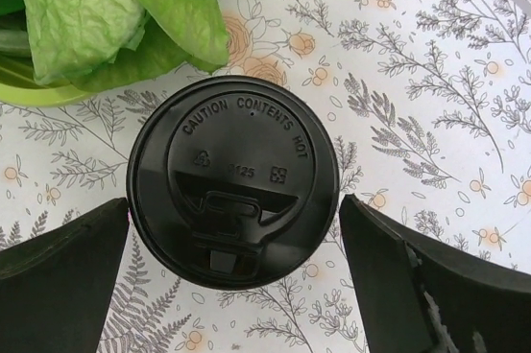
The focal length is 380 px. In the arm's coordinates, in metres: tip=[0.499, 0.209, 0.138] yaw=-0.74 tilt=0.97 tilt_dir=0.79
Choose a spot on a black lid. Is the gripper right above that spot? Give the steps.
Black lid: at (231, 180)
Going straight down, the gripper lands at: (234, 207)
Gap right in the picture ≈ 0.000 m
Gap up in the picture ≈ 0.011 m
Picture right, in the arm's axes = (cos(yaw), sin(yaw)) = (cos(-0.74), sin(-0.74)) = (0.738, -0.674)
Picture up, in the arm's axes = (-sin(yaw), cos(yaw)) = (0.674, 0.738)
Move = gap right · picture right + gap up · picture up = 0.000 · (0.738, -0.674) + 0.011 · (0.674, 0.738) = (0.007, 0.008) m
Target = tip + move = (0.499, 0.209) + (0.007, 0.008) = (0.506, 0.217) m
Length of the move = √(0.007² + 0.008²) = 0.011 m
Lined up (within 0.02 m)? 0.011 < 0.02, so yes
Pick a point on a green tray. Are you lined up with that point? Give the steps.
Green tray: at (1, 77)
Going straight down, the gripper lands at: (234, 207)
Gap right in the picture ≈ -0.119 m
Gap up in the picture ≈ 0.066 m
Picture right, in the arm's axes = (cos(yaw), sin(yaw)) = (cos(-0.74), sin(-0.74)) = (0.738, -0.674)
Picture up, in the arm's axes = (-sin(yaw), cos(yaw)) = (0.674, 0.738)
Move = gap right · picture right + gap up · picture up = -0.119 · (0.738, -0.674) + 0.066 · (0.674, 0.738) = (-0.043, 0.129) m
Target = tip + move = (0.499, 0.209) + (-0.043, 0.129) = (0.456, 0.338) m
Length of the move = √((-0.043)² + 0.129²) = 0.136 m
Lined up (within 0.02 m)? 0.136 ≥ 0.02, so no
